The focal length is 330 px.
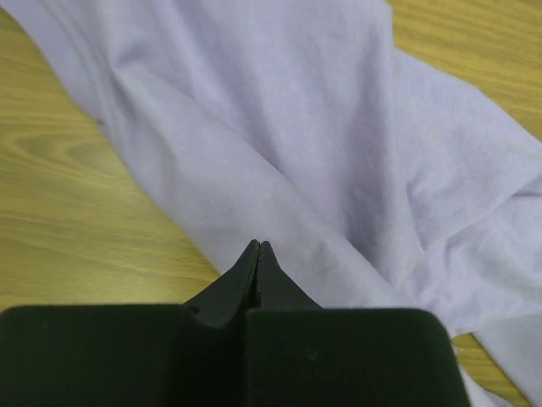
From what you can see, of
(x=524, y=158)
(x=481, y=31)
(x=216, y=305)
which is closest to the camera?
(x=216, y=305)

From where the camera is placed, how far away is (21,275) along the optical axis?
7.58 inches

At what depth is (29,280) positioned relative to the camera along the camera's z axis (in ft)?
0.63

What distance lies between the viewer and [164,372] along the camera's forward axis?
0.105ft

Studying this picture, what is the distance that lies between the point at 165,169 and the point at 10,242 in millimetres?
101

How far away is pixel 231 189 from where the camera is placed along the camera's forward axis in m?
0.18

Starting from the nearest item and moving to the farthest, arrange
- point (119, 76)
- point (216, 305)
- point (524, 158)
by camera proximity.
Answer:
point (216, 305) → point (119, 76) → point (524, 158)

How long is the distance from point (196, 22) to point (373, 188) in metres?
0.14

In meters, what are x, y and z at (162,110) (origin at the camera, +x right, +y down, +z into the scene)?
(-0.060, -0.052, 0.179)

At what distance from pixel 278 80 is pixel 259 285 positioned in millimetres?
133

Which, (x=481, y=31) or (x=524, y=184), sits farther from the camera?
(x=481, y=31)

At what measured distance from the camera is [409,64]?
0.697 feet

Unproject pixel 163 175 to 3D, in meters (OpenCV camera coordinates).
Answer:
(-0.063, -0.018, 0.189)

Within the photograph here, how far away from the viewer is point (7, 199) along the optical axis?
189mm

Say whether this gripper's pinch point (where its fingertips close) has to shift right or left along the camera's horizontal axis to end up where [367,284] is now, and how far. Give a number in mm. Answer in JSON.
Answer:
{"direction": "right", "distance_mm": 57}

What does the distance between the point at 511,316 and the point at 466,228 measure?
78 mm

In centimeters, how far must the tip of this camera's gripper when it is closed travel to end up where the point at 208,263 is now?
7.0

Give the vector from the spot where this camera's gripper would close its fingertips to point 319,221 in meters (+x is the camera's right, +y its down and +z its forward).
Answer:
(0.032, -0.011, 0.036)

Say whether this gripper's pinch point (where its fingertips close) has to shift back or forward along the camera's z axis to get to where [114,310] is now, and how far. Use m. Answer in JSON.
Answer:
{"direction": "back", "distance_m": 0.115}

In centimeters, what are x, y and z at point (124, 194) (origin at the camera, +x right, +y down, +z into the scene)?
(-8.9, -0.8, 19.8)

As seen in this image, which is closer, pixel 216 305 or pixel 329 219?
pixel 216 305

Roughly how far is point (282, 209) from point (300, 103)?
6.2cm

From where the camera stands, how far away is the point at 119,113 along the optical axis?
0.618 feet

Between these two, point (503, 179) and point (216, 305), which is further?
point (503, 179)

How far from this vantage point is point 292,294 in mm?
87

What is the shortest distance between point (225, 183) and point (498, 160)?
0.16 m

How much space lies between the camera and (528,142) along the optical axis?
0.21 meters
